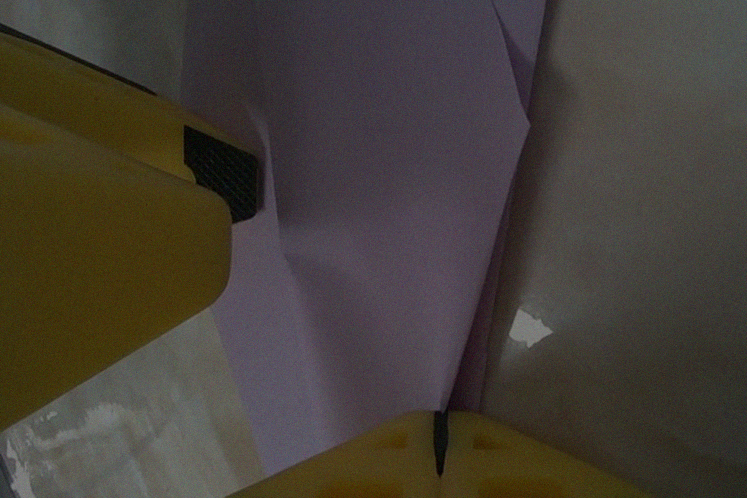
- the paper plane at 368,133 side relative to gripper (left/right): Left
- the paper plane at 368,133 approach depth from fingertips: 2.8 centimetres
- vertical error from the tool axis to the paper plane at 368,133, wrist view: Up: 4.4 centimetres
